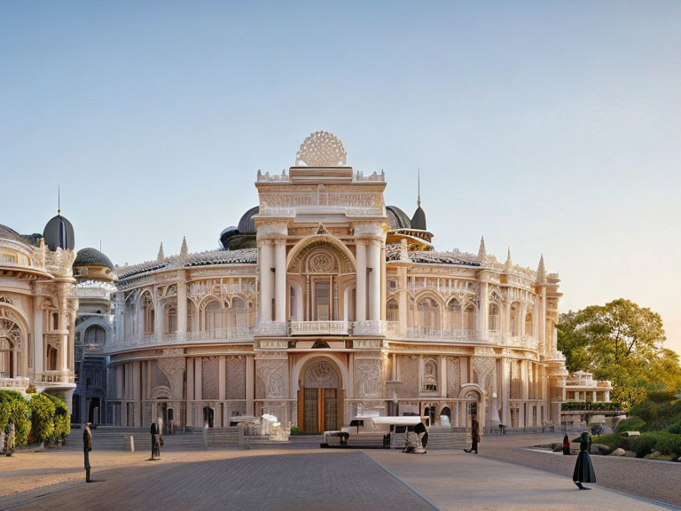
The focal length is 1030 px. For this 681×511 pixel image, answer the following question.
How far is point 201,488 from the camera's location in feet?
108

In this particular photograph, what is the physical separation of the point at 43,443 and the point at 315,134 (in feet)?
96.9

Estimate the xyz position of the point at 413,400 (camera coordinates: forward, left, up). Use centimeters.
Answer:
(7293, -517, -1025)

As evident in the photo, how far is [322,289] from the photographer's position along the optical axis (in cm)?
7493

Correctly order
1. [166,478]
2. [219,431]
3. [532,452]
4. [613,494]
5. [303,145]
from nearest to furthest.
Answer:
[613,494], [166,478], [532,452], [219,431], [303,145]

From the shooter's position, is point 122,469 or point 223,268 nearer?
point 122,469

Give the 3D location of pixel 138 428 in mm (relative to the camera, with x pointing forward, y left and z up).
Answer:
(76486, 14994, -12819)

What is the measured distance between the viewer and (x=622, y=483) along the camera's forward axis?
3459 cm

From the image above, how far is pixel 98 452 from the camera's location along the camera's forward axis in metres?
56.5

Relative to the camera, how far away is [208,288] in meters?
78.5

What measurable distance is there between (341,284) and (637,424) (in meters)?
26.9

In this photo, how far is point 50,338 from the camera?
222ft

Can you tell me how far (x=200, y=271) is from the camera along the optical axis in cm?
7878

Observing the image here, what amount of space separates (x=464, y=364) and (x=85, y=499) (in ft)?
170

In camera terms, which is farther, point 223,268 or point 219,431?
point 223,268

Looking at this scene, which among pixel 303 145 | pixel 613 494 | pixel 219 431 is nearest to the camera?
pixel 613 494

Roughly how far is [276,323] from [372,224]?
9.58m

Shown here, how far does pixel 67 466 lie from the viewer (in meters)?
44.8

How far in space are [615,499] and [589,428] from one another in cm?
4628

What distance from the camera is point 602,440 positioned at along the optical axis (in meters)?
50.5

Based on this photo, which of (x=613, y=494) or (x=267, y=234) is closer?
(x=613, y=494)

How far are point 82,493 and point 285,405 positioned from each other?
38.5 meters

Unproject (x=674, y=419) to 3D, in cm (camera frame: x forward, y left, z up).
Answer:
(4965, -1603, -786)
